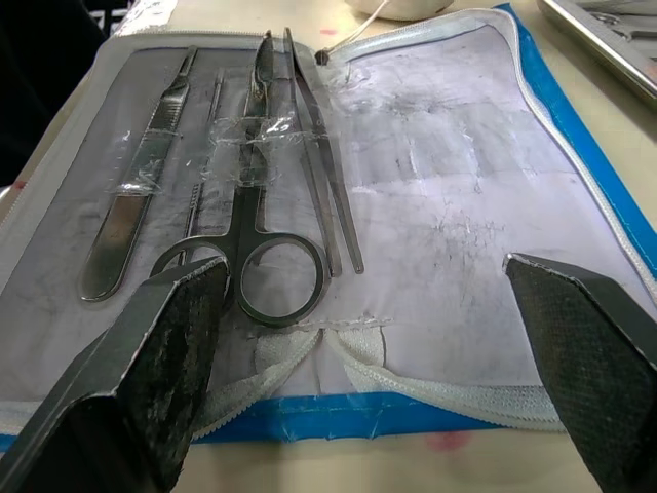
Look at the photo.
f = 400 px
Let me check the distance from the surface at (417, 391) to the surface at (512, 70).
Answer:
I get 14.3 centimetres.
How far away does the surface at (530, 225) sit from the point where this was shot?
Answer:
11.0 centimetres or so.
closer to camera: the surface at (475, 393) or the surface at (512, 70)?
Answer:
The surface at (475, 393) is closest.
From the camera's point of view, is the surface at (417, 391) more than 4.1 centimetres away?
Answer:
yes
